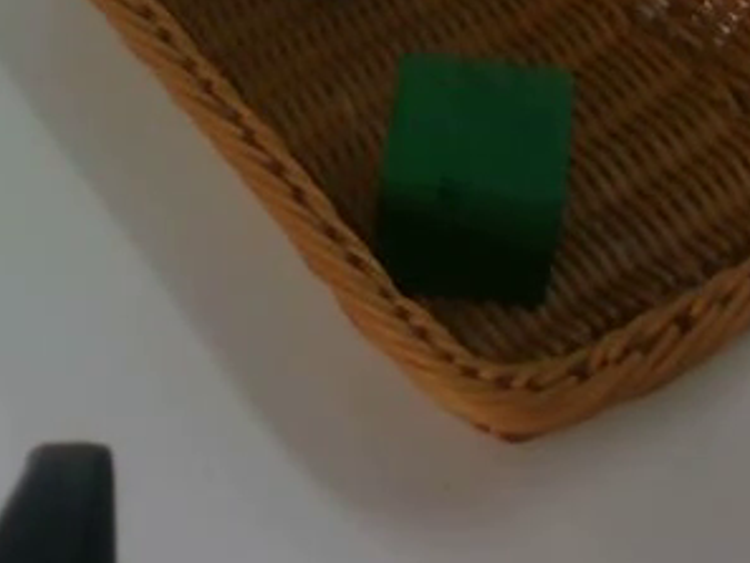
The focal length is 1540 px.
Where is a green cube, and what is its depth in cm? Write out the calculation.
Location: (481, 137)
Edges: (461, 296), (487, 61)
Span in the image = √((487 − 461)² + (296 − 61)²) = 236 px
Actual span ≈ 6.7 cm
Depth = focal length × actual span ÷ span in the image = 1540 × 6.7 ÷ 236 = 43.7 cm
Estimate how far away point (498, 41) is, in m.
0.515
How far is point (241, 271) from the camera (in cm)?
47.2
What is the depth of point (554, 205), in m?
0.408
